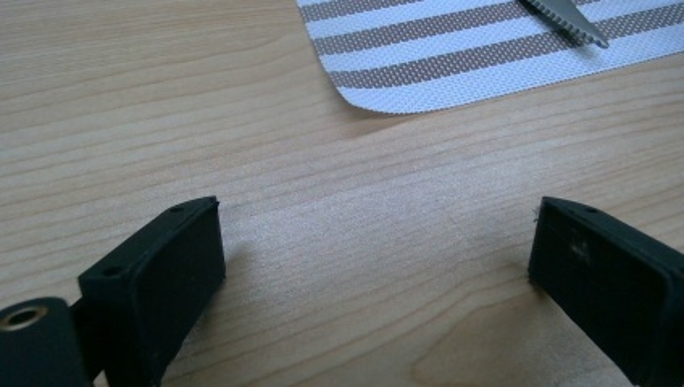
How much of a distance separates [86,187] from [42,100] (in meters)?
0.045

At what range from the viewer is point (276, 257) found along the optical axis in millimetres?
100

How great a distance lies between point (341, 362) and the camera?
0.287 ft

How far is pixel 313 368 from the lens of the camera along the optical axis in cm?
8.7

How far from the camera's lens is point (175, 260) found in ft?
0.223

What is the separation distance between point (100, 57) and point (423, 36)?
0.128 metres

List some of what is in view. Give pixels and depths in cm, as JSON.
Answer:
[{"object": "striped placemat", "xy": [452, 55], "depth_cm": 13.8}, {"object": "knife", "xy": [567, 18], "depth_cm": 14.2}]

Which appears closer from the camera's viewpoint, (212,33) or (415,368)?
(415,368)

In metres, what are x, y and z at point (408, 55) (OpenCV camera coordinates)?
(0.027, -0.054, 0.137)

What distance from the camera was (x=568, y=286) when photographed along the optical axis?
76mm

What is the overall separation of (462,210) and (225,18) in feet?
0.406

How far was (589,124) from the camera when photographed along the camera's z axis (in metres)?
0.124

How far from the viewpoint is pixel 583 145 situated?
120 mm

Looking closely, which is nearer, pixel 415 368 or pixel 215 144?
pixel 415 368

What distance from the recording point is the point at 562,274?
0.254ft

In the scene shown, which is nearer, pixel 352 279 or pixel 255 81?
pixel 352 279

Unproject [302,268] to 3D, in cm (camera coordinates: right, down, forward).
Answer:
(-1.1, 2.1, 9.9)

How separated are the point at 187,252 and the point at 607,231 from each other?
3.26 inches
